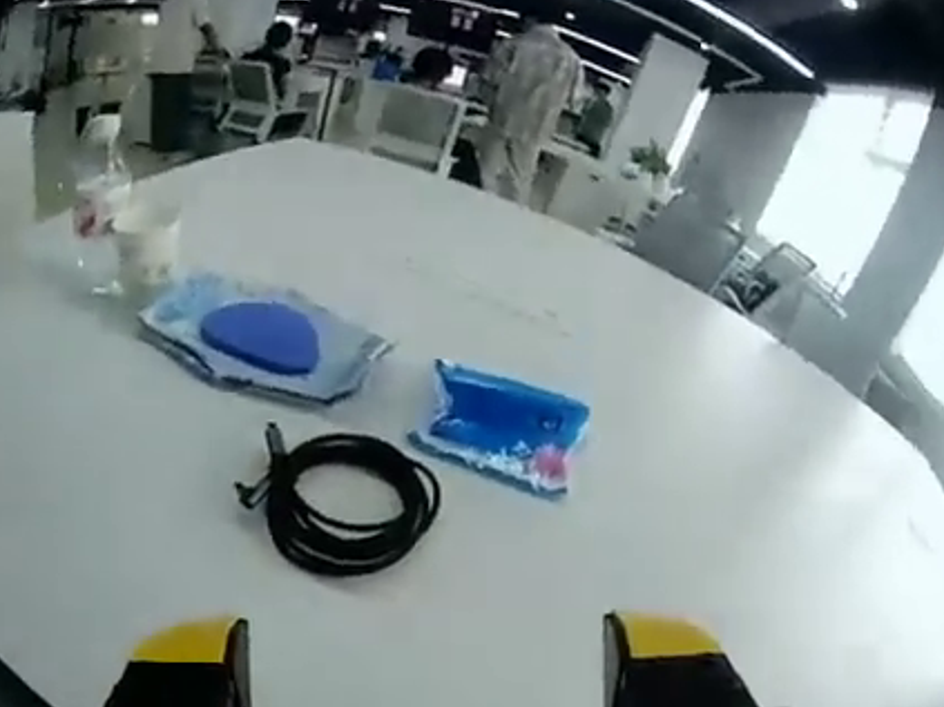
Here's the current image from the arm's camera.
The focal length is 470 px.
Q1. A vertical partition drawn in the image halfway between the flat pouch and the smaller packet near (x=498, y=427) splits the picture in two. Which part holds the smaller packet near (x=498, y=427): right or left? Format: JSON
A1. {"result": "right"}

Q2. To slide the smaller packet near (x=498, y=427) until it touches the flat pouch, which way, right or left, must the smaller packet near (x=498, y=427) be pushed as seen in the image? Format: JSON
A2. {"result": "left"}

